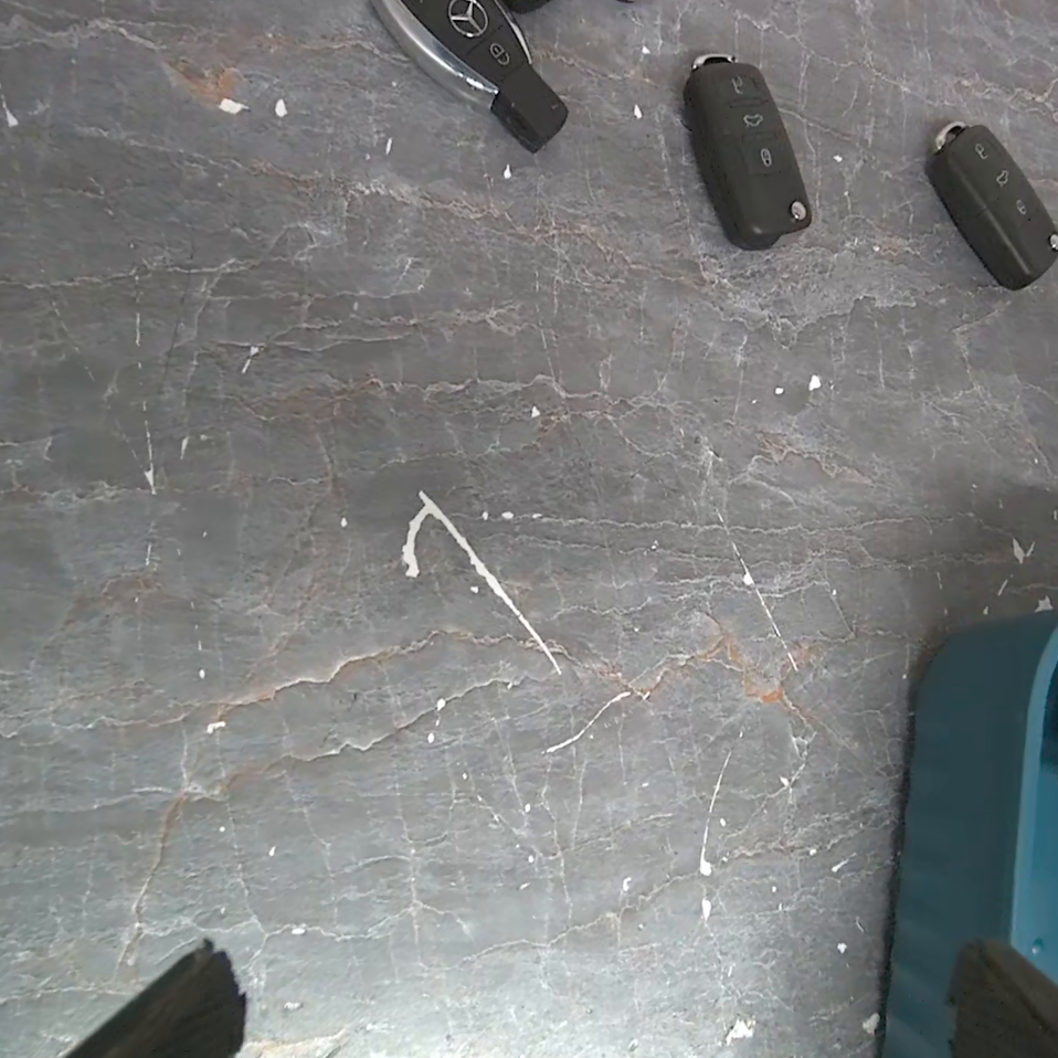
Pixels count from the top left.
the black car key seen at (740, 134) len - 6.8 cm.
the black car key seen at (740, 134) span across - 3.4 cm.
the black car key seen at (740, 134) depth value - 26.6 cm.
